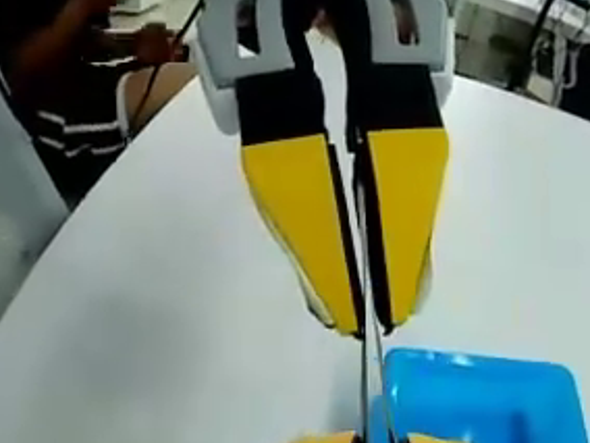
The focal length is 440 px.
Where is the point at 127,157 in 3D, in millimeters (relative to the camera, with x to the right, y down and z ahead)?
(-170, -64, 416)

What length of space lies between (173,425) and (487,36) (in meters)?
2.863

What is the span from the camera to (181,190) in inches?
15.27

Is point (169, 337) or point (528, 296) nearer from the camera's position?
point (169, 337)

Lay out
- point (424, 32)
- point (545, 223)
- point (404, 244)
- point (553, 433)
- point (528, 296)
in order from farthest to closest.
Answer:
point (545, 223), point (528, 296), point (553, 433), point (424, 32), point (404, 244)

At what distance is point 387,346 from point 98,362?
0.196 meters

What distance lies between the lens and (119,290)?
30.0 cm

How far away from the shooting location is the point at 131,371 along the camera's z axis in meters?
0.255

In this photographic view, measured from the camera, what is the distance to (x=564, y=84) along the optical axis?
1.971 meters

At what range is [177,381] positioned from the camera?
25.4 centimetres

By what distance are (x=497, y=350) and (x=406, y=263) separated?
0.245 m

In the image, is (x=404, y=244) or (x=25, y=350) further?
(x=25, y=350)

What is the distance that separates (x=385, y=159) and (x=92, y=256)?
0.284m

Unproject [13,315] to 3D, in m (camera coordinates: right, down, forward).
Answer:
(-0.211, 0.063, 0.269)

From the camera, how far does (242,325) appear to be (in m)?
0.291

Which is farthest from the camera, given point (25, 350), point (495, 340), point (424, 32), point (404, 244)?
point (495, 340)

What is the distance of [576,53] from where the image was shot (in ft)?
6.127

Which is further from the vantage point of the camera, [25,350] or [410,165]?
[25,350]

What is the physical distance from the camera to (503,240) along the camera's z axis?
0.386 meters

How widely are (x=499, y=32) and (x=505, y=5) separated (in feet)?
2.298

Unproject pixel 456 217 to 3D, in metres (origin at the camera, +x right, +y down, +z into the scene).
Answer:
(0.154, -0.005, 0.403)

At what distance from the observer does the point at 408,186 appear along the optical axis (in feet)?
0.334

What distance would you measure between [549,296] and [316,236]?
328 millimetres
